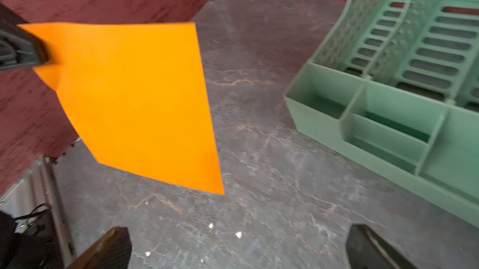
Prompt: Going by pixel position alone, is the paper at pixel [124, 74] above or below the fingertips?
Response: Above.

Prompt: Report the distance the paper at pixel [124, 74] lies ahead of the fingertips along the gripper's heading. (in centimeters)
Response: About 5.8 cm.

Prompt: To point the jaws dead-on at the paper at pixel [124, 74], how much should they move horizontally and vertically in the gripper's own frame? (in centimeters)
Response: Left by 6.2 cm / up by 4.5 cm.

